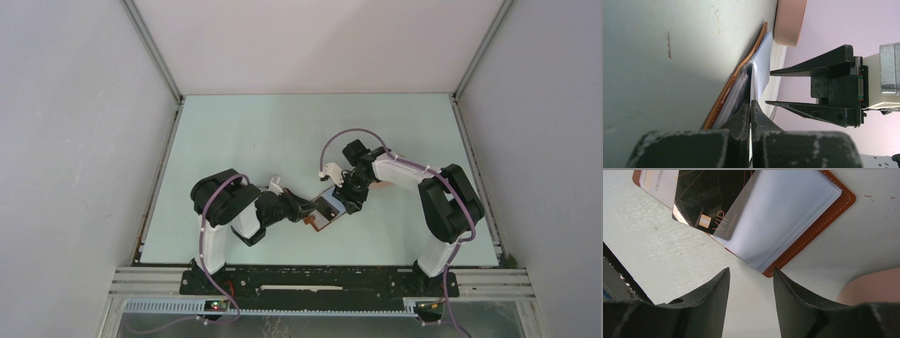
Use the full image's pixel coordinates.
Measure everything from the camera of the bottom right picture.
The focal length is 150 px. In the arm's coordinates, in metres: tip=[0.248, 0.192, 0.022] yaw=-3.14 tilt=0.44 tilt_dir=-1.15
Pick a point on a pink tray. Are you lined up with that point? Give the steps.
Pink tray: pixel (876, 285)
Where the gripper would land: (751, 270)
Error right in the picture ≈ 0.106 m
Error up in the picture ≈ 0.006 m (measured in the arm's xy plane; from this camera angle, the point appears below the landing spot)
Picture right, in the arm's axes = (cos(yaw), sin(yaw)) = (cos(-3.14), sin(-3.14)) = (-1.000, -0.002)
Picture up, in the arm's axes = (-sin(yaw), cos(yaw)) = (0.002, -1.000)
Move = error right × picture right + error up × picture up = 0.106 × (-1.000, -0.002) + 0.006 × (0.002, -1.000) = (-0.106, -0.006) m
Goal = tip + move = (0.248, 0.192) + (-0.106, -0.006) = (0.142, 0.186) m
Distance to move = √((-0.106)² + (-0.006)²) = 0.106 m
Lined up (within 0.02 m)? 0.106 ≥ 0.02, so no
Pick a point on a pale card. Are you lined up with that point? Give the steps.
Pale card: pixel (659, 184)
Where the gripper would land: (751, 270)
Error right in the picture ≈ -0.079 m
Error up in the picture ≈ 0.077 m
Picture right, in the arm's axes = (cos(yaw), sin(yaw)) = (cos(-3.14), sin(-3.14)) = (-1.000, -0.002)
Picture up, in the arm's axes = (-sin(yaw), cos(yaw)) = (0.002, -1.000)
Move = error right × picture right + error up × picture up = -0.079 × (-1.000, -0.002) + 0.077 × (0.002, -1.000) = (0.079, -0.077) m
Goal = tip + move = (0.248, 0.192) + (0.079, -0.077) = (0.327, 0.115) m
Distance to move = √(0.079² + (-0.077)²) = 0.110 m
Lined up (within 0.02 m)? 0.110 ≥ 0.02, so no
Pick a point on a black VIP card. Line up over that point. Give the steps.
Black VIP card: pixel (705, 195)
Where the gripper would land: (751, 270)
Error right in the picture ≈ -0.037 m
Error up in the picture ≈ 0.070 m
Picture right, in the arm's axes = (cos(yaw), sin(yaw)) = (cos(-3.14), sin(-3.14)) = (-1.000, -0.002)
Picture up, in the arm's axes = (-sin(yaw), cos(yaw)) = (0.002, -1.000)
Move = error right × picture right + error up × picture up = -0.037 × (-1.000, -0.002) + 0.070 × (0.002, -1.000) = (0.037, -0.070) m
Goal = tip + move = (0.248, 0.192) + (0.037, -0.070) = (0.285, 0.122) m
Distance to move = √(0.037² + (-0.070)²) = 0.079 m
Lined up before moving (within 0.02 m)? 0.079 ≥ 0.02, so no
